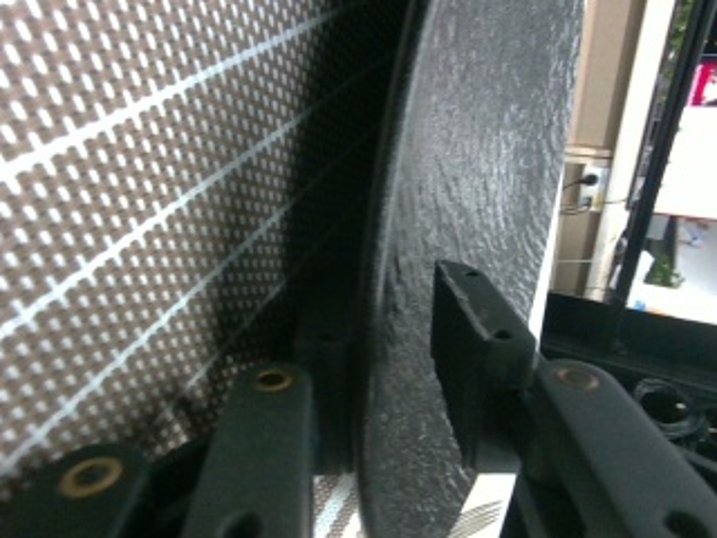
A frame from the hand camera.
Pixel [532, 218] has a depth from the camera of 23 centimetres.
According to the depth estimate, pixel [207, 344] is 7 centimetres from the camera.
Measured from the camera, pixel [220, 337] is 7 centimetres away.
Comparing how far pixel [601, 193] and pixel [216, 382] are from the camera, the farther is pixel [601, 193].
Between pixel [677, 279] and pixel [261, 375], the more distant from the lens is pixel [677, 279].
